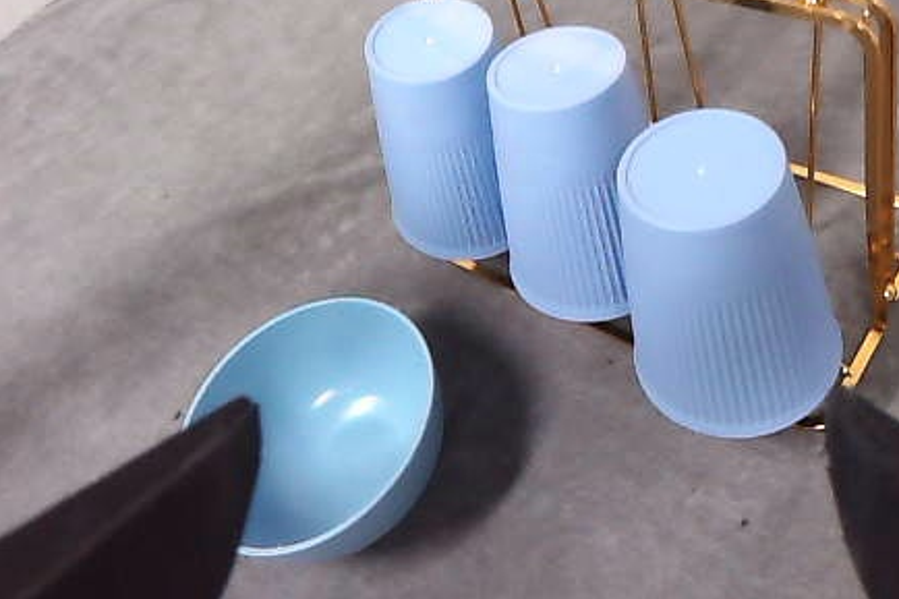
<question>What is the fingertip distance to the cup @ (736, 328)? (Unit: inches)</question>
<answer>7.9 inches.</answer>
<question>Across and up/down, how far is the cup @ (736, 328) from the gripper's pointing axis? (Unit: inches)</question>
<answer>Right: 2.5 inches, down: 3.2 inches.</answer>
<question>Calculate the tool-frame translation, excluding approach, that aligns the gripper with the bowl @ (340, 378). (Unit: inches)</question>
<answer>Left: 3.9 inches, down: 6.8 inches.</answer>
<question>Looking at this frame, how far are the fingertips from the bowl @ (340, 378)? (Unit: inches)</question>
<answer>13.8 inches.</answer>
